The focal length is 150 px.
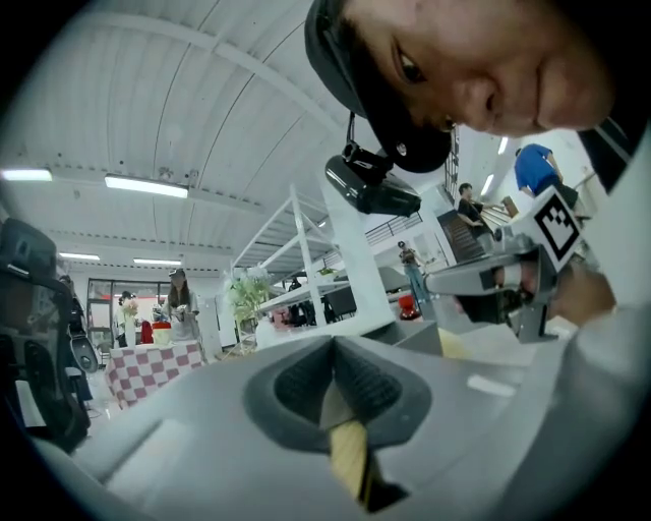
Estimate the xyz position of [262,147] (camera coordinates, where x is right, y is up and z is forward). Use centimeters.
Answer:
(-94.3, 157.0, 173.6)

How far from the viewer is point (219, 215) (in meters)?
2.714

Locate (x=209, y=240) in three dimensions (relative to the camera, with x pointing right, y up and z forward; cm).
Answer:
(-324.3, 52.0, 342.9)

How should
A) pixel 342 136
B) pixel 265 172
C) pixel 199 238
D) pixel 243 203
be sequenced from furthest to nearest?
pixel 199 238 > pixel 243 203 > pixel 265 172 > pixel 342 136

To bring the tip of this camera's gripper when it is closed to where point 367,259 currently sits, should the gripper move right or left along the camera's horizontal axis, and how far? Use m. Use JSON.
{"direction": "right", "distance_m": 0.338}

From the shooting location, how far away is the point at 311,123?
1594mm

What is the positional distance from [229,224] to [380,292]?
350.3 centimetres

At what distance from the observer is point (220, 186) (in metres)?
2.106

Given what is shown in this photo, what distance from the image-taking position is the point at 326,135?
1.823 meters

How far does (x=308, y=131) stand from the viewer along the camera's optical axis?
5.597 ft

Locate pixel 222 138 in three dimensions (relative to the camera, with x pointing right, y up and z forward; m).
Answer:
(-1.386, 1.549, 1.400)

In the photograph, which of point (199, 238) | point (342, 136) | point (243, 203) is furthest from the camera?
point (199, 238)

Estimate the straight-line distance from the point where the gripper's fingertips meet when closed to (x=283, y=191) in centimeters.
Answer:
305.7

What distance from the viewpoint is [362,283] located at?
55.38 inches

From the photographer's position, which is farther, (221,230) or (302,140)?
(221,230)

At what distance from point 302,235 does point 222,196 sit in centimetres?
208.9

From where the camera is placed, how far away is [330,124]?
1663 mm

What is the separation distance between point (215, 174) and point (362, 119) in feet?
7.379

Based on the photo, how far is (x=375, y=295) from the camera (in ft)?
4.397

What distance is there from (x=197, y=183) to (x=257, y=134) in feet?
4.232

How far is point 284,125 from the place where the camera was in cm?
153.1

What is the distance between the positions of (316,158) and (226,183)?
1553 mm

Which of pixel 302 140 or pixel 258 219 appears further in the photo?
pixel 258 219

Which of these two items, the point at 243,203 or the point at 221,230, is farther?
the point at 221,230

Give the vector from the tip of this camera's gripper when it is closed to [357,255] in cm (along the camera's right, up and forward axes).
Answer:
(24.8, 9.5, 135.3)

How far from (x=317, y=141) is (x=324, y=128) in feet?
0.754
